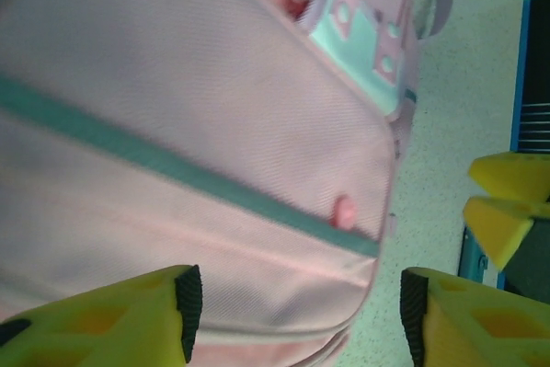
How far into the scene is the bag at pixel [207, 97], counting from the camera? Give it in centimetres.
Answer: 15.6 cm
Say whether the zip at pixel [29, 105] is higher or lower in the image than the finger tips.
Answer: higher
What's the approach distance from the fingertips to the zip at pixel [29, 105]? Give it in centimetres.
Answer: 3.6 cm
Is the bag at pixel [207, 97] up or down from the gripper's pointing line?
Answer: up
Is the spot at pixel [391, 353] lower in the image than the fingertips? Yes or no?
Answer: yes
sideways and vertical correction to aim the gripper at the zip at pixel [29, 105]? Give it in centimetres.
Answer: 8.4 cm left; 3.6 cm up
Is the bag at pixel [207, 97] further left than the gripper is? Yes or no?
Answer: yes
